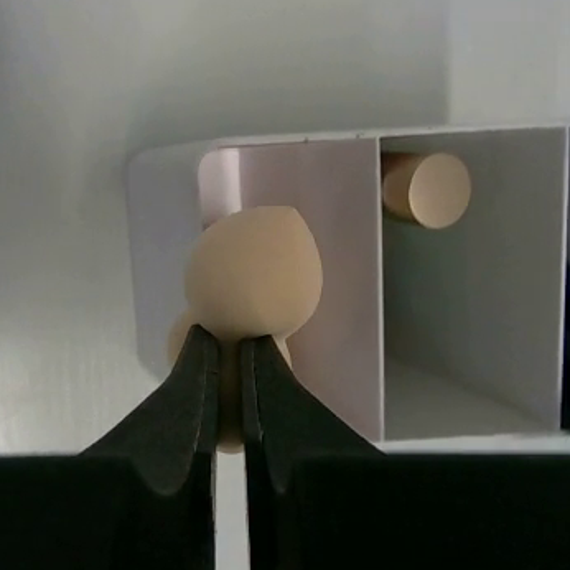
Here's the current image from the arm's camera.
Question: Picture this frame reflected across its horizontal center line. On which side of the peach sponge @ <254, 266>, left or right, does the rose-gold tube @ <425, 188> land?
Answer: Right.

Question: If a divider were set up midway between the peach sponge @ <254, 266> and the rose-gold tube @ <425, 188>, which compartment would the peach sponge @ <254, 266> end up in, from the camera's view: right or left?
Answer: Left.

